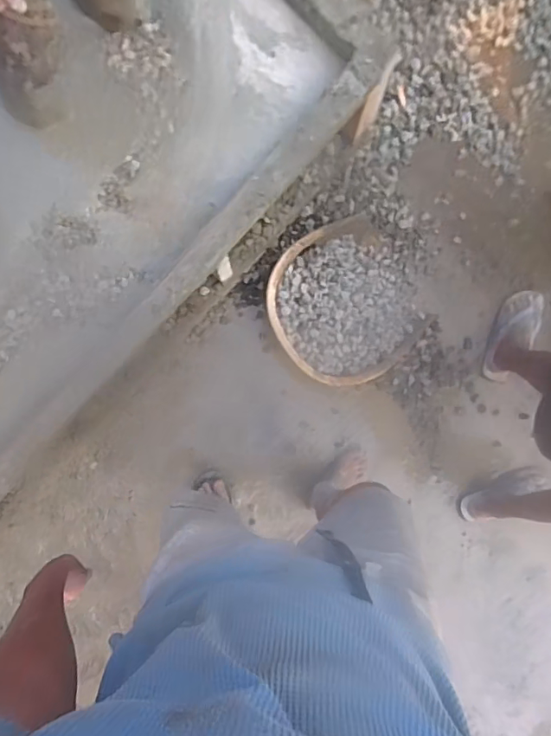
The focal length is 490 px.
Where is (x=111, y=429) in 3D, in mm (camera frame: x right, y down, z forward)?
(-461, 178, 1322)

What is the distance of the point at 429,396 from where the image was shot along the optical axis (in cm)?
146.3

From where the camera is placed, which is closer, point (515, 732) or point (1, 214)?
point (1, 214)

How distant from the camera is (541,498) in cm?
142.8

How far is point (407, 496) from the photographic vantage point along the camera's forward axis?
1426mm

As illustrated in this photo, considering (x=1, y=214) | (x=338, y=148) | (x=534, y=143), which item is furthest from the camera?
(x=534, y=143)

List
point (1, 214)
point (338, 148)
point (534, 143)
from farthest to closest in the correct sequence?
1. point (534, 143)
2. point (338, 148)
3. point (1, 214)

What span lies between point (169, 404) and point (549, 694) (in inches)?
57.54

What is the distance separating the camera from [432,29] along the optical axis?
4.733 feet

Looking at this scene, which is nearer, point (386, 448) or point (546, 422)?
point (546, 422)

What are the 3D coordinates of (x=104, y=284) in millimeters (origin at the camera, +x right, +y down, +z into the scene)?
(-389, -179, 1110)

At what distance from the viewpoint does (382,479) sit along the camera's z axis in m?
1.430

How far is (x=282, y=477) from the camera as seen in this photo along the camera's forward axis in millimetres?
1430

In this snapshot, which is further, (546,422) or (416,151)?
(416,151)

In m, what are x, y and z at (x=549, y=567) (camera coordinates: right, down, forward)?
(0.825, 0.611, 1.442)

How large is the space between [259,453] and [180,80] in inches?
36.94

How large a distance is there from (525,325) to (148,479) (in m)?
1.154

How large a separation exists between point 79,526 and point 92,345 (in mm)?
577

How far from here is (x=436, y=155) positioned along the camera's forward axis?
1.466 meters

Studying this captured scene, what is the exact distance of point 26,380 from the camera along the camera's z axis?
1.096 m

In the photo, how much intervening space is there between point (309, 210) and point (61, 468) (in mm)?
985

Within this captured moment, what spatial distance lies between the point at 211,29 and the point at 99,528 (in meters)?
1.252

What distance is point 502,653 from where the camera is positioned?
1424 millimetres
